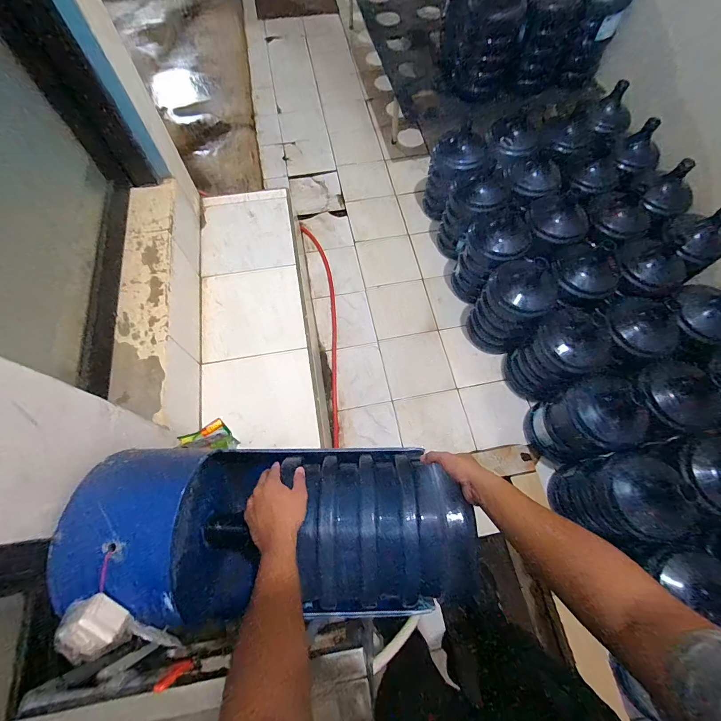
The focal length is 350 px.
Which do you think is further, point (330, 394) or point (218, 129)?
point (218, 129)

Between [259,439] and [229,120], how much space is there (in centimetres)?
204.3

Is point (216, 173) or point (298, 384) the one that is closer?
point (298, 384)

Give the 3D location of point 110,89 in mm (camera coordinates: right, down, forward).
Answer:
(-756, -820, 1055)

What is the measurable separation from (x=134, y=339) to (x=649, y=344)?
166.9 cm

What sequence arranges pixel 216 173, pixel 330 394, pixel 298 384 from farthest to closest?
1. pixel 216 173
2. pixel 330 394
3. pixel 298 384

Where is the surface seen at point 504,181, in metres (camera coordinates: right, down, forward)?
(0.633, -0.789, 1.536)

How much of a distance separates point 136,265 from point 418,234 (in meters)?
1.31

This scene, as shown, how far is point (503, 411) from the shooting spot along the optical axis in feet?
5.38

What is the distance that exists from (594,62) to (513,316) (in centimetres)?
144.8

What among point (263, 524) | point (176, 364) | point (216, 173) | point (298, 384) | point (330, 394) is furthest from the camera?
point (216, 173)

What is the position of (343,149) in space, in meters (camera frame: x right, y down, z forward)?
(-0.103, -1.266, 2.094)

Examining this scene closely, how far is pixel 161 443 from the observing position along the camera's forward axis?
905 millimetres

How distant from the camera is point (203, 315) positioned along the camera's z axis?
1.36m

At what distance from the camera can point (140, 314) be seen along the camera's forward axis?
3.537ft

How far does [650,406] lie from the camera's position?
3.744 feet

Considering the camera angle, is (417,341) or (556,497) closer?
(556,497)

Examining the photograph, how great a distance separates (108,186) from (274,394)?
0.90 metres

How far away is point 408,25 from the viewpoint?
80.76 inches

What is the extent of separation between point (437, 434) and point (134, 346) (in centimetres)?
111.5

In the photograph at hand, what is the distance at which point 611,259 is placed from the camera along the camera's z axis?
1.26 m

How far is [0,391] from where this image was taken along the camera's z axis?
50.7 cm

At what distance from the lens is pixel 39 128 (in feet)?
3.04
